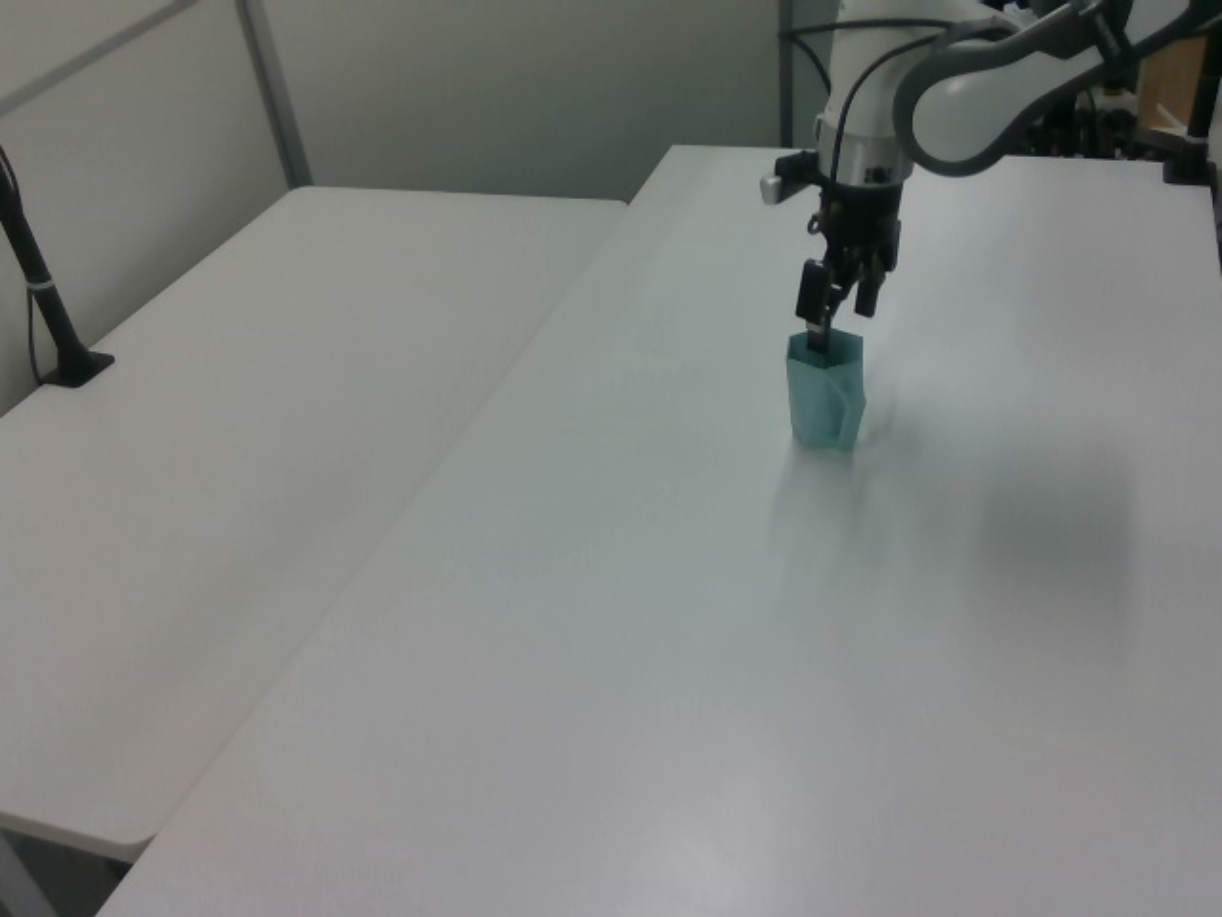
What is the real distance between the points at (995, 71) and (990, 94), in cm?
1.7
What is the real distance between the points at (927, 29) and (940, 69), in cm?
9.6
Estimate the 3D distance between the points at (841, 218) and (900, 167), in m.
0.071
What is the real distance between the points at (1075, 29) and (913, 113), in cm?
12.8
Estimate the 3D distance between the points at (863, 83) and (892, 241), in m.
0.211
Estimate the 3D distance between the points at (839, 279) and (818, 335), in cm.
5.7
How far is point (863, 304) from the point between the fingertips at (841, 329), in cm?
4.5
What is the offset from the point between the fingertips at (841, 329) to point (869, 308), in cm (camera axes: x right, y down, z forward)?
3.3, -2.4, 1.8
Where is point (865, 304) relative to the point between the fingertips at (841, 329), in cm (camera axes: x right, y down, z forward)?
3.0, -2.8, 1.9
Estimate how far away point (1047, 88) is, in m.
0.880
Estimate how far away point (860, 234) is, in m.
1.090
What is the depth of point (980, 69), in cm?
89.0
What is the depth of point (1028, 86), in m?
0.882
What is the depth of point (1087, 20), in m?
0.851
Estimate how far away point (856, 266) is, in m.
1.120
